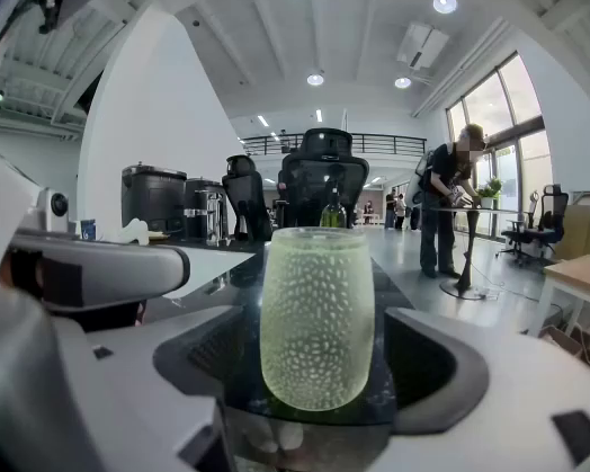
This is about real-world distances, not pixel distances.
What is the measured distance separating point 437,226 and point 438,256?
393 mm

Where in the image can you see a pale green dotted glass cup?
(315, 318)

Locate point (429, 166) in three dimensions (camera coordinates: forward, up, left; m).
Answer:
(1.297, 0.670, -1.308)

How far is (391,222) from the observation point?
16.750 ft

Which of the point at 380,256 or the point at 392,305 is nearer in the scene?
the point at 392,305

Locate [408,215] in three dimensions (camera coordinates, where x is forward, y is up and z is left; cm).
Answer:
(456.0, 59.0, -345.8)

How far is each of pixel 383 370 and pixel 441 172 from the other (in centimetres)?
176.1

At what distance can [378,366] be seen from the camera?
11.0 cm

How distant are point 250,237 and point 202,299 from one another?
1238mm

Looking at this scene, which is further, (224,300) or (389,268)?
(389,268)

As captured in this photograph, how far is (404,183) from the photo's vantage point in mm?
4981

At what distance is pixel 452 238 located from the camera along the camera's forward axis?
1.395m

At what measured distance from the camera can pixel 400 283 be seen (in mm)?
1473

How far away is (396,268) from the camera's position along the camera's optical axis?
185.0 centimetres

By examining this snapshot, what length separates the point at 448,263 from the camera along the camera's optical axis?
1.488 meters

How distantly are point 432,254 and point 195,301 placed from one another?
2.123 metres

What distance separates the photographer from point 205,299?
8.36 inches

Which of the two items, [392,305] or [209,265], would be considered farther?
[209,265]
